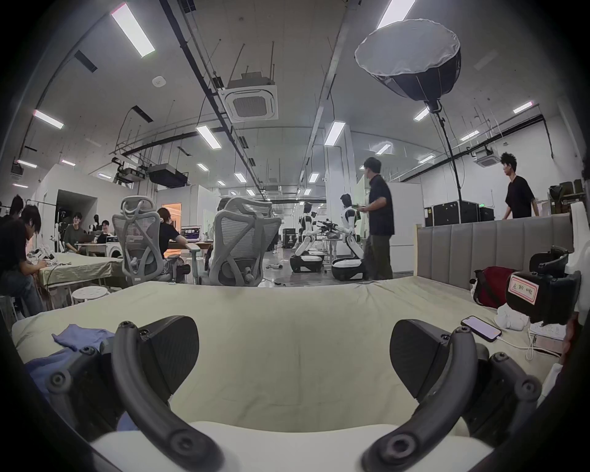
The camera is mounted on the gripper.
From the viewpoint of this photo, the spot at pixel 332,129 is 370.7cm away.
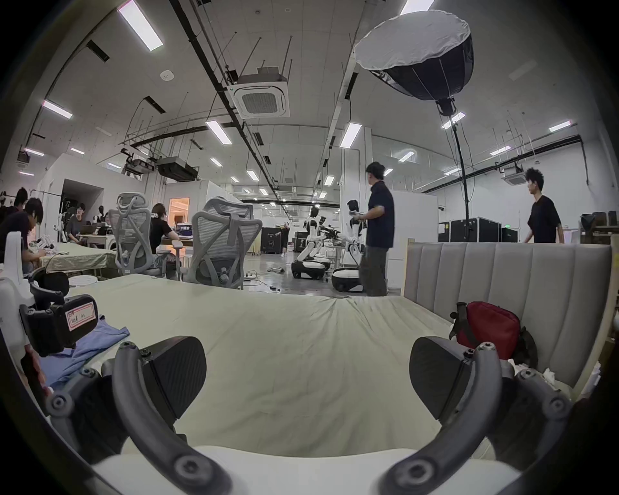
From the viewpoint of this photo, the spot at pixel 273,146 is 654.0cm away.
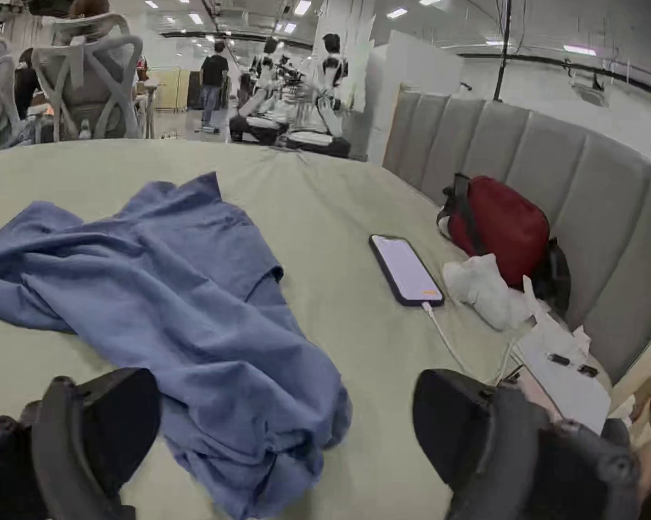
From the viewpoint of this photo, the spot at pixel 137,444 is 5.7cm away.
